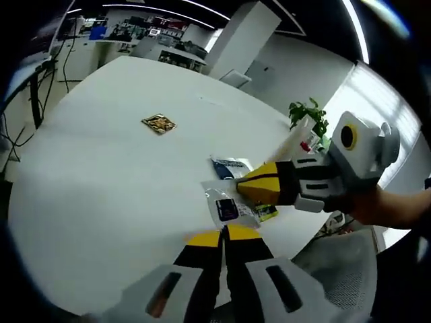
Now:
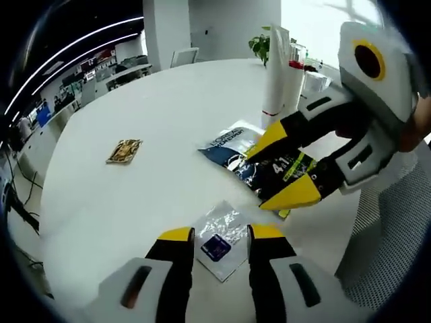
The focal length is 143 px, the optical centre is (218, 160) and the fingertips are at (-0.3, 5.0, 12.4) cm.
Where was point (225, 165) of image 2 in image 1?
[221, 179]
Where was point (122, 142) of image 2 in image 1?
[160, 116]
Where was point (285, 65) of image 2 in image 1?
[297, 143]
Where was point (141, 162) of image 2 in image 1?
[169, 141]
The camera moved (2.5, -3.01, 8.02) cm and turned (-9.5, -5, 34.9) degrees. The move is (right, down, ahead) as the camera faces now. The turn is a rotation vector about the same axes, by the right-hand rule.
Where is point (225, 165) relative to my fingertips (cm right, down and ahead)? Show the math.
Same point in image 1: (221, 179)
Lens distortion: small
Without the rotation = (221, 179) rotated by (9.5, 5, -34.9) degrees = (236, 148)
Parallax in y = 148 - 165 = -17 px
Pixels from centre = 148 - 160 = -12 px
Depth = (focal length * move down - pixels from centre * move ahead) / parallax = (143 * (-3.01) - (-12) * 8.02) / (-17) = (-430.43 - (-96.24)) / (-17) = -334.19 / (-17) = 19.7 cm
Right of the camera = (x - centre x) * depth / focal length = (225 - 218) * 19.7 / 143 = 1.0 cm
Down from the camera = (y - centre y) * depth / focal length = (165 - 160) * 19.7 / 143 = 0.7 cm
Offset = (right, down, depth) - fingertips = (1.0, 0.7, 19.7) - (-0.3, 5.0, 12.4) = (1.3, -4.3, 7.3) cm
Would the fingertips close on that exact spot? no
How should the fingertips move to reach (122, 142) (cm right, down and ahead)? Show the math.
Same point in image 1: (160, 116)
Lens distortion: too large to triangulate
Depth by eye: about 24.0 cm
Right of the camera: about -19.5 cm
Down from the camera: about -3.8 cm
Offset = (right, down, depth) - fingertips = (-19.5, -3.8, 24.0) - (-0.3, 5.0, 12.4) = (-19.2, -8.8, 11.6) cm
Would the fingertips close on that exact spot? no
